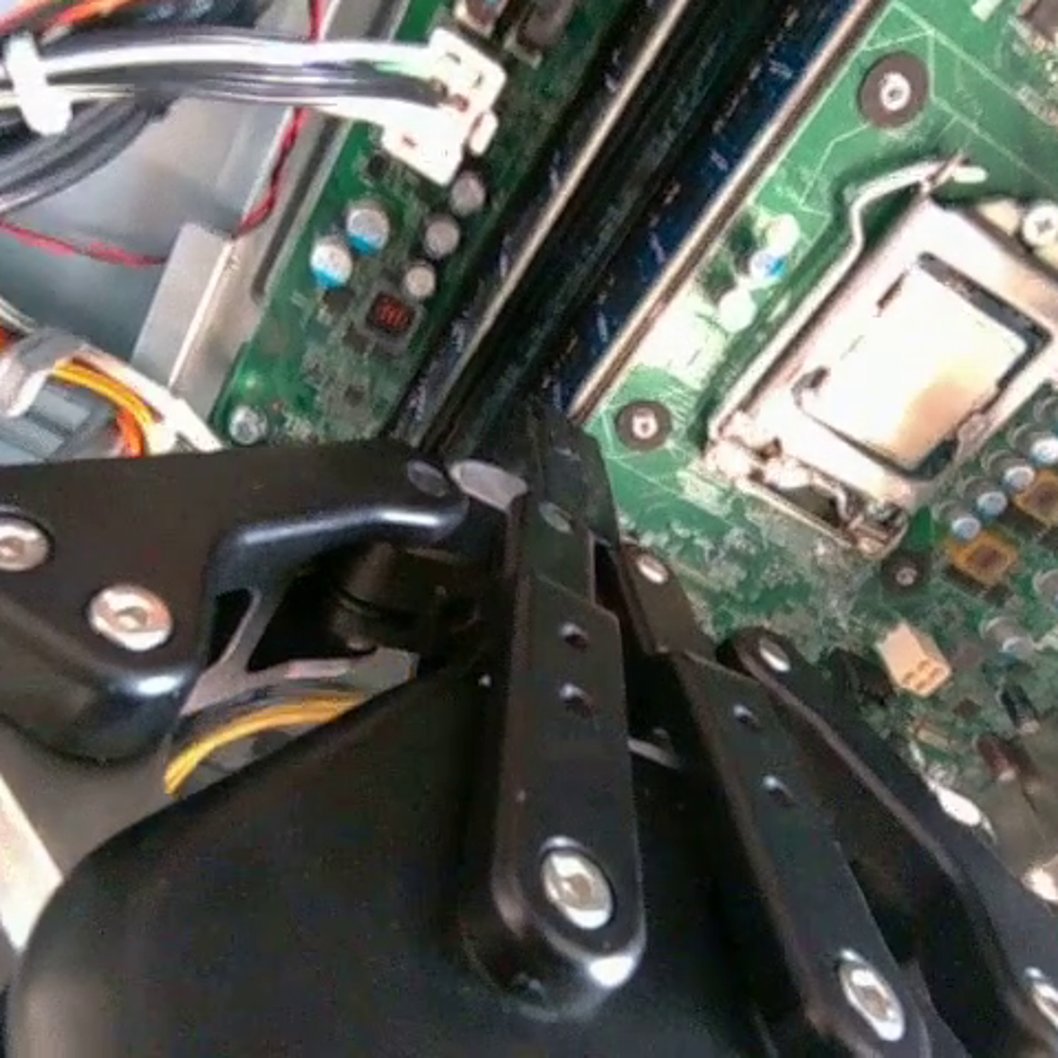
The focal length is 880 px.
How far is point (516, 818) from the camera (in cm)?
6.9
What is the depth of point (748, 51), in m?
0.146
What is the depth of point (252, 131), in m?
0.171
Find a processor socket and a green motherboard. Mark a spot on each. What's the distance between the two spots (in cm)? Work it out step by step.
Processor socket: pixel (887, 384), depth ≈ 17.5 cm
Green motherboard: pixel (329, 362), depth ≈ 18.2 cm
Difference across the image ≈ 11.4 cm
Depth difference = 18.2 - 17.5 = 0.7 cm
Total distance = √(difference across the image² + depth difference²) = √(11.4² + 0.7²) = 11.4 cm
